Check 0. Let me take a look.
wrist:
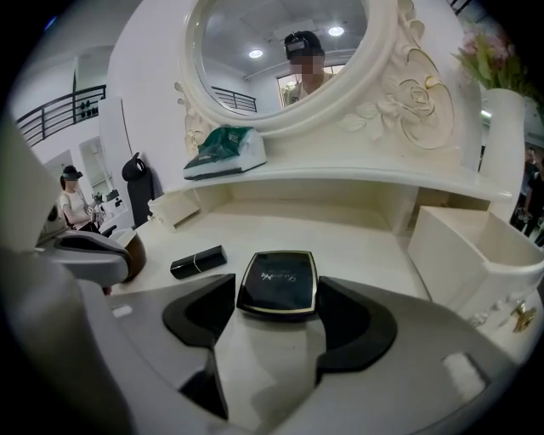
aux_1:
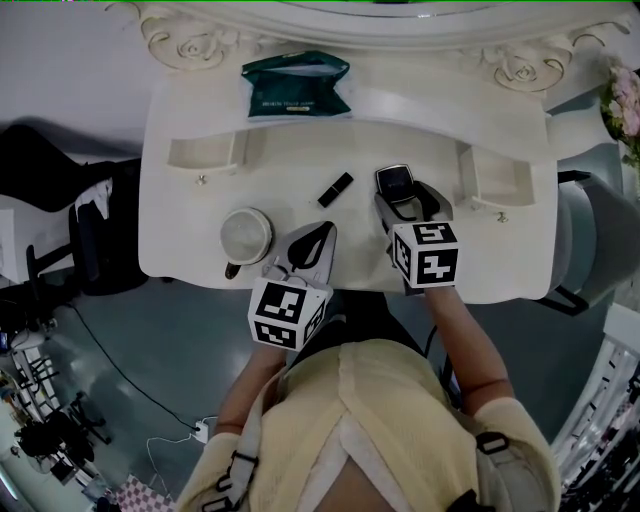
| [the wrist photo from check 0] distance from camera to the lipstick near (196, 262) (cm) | 13.8 |
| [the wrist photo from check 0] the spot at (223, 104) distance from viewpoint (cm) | 26.5 |
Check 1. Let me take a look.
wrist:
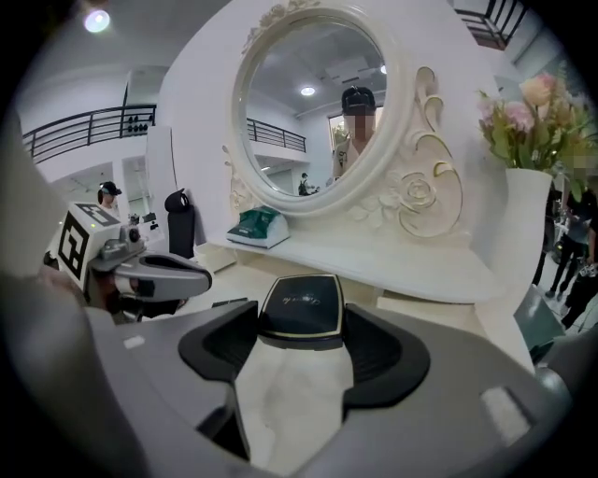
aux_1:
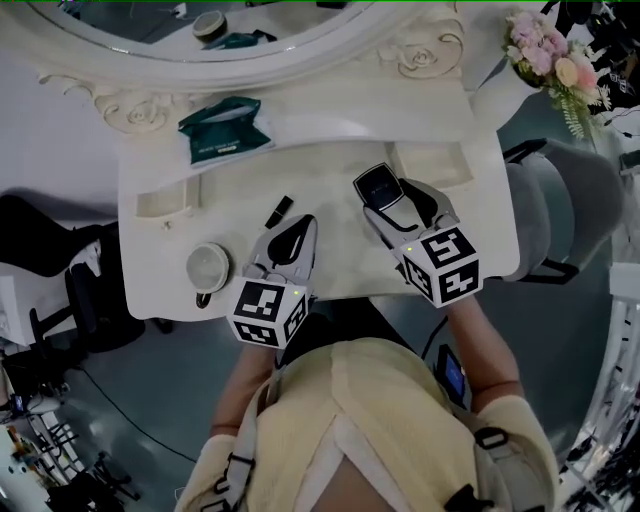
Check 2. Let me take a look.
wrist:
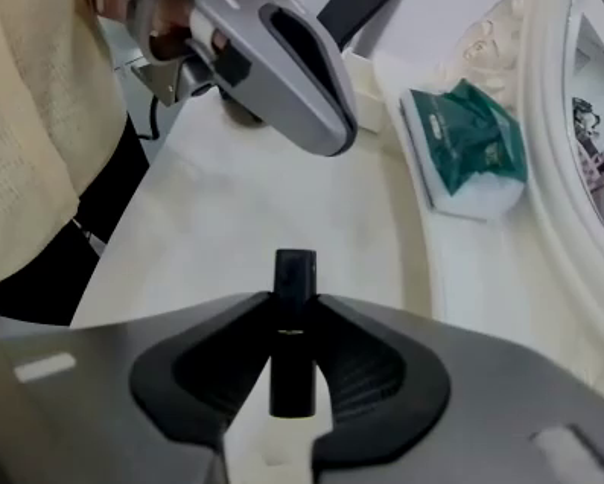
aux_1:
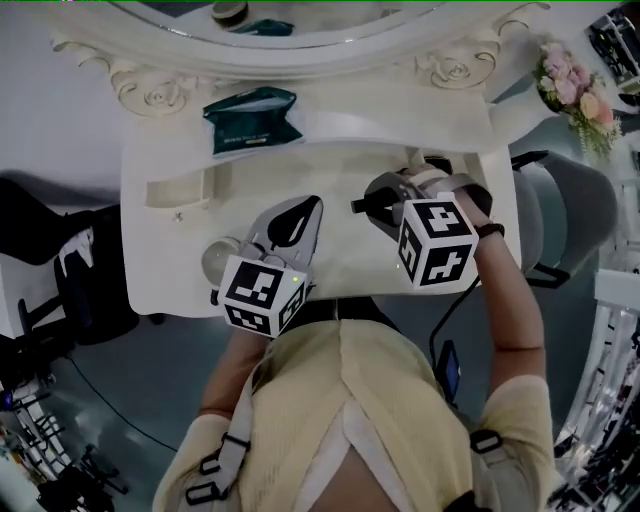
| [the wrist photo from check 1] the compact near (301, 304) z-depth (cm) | 9.5 |
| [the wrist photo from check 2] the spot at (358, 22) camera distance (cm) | 62.1 |
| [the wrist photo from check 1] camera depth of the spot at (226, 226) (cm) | 64.8 |
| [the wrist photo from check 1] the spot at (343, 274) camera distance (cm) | 19.4 |
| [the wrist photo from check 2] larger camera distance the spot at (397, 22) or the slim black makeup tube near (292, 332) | spot at (397, 22) |
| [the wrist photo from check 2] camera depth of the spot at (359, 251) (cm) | 27.0 |
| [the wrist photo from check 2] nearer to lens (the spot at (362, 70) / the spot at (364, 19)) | spot at (362, 70) |
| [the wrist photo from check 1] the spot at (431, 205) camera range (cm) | 18.2 |
